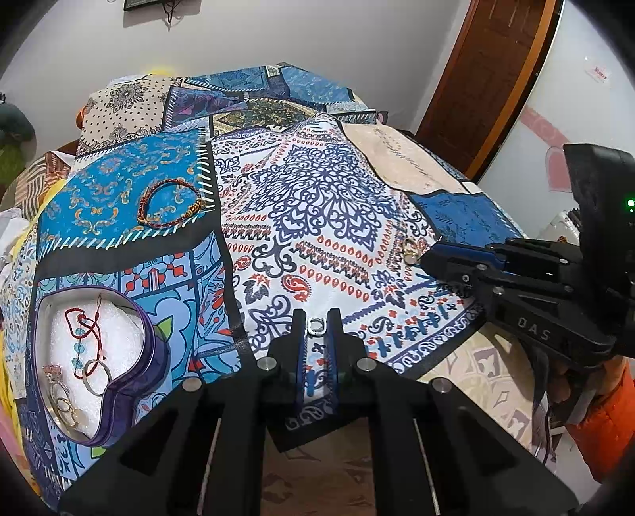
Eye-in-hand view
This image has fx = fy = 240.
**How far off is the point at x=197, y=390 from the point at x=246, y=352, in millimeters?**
about 45mm

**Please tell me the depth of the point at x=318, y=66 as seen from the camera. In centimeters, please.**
about 121.9cm

